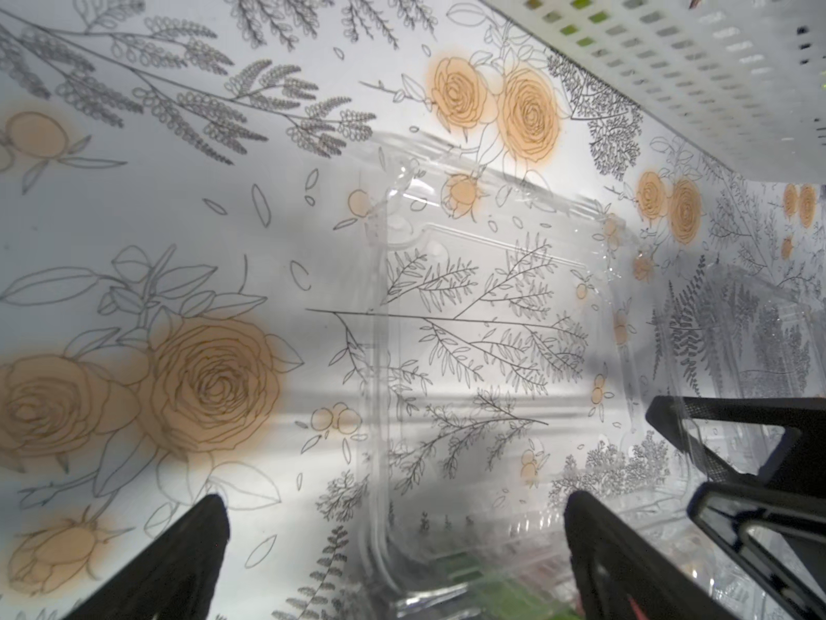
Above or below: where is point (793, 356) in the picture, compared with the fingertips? above
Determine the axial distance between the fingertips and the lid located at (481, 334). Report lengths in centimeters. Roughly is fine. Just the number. 8
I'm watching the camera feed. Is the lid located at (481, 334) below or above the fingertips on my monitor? above
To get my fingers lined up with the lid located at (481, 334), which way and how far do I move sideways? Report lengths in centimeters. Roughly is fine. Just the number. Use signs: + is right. 4
